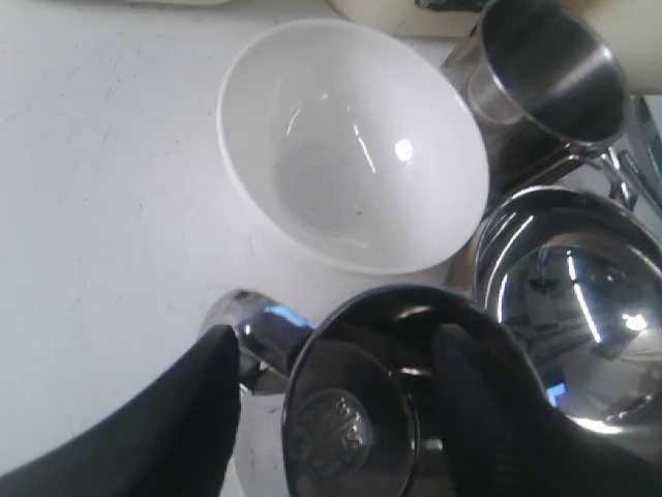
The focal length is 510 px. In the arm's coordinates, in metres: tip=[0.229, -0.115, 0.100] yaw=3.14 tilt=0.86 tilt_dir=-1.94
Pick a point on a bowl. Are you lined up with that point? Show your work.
Bowl: pixel (350, 142)
Spot straight below the gripper: (316, 370)
Gap right in the image ≈ 0.047 m
Gap up in the image ≈ 0.128 m
Image right, in the arm's axes = (cos(yaw), sin(yaw)) = (cos(3.14), sin(3.14)) = (-1.000, 0.002)
Image up, in the arm's axes = (-sin(yaw), cos(yaw)) = (-0.002, -1.000)
Move = gap right × image right + gap up × image up = 0.047 × (-1.000, 0.002) + 0.128 × (-0.002, -1.000) = (-0.047, -0.128) m
New position = tip + move = (0.229, -0.115) + (-0.047, -0.128) = (0.182, -0.243) m
Distance to move = √((-0.047)² + (-0.128)²) = 0.136 m
Lined up (within 0.02 m)? 0.136 ≥ 0.02, so no
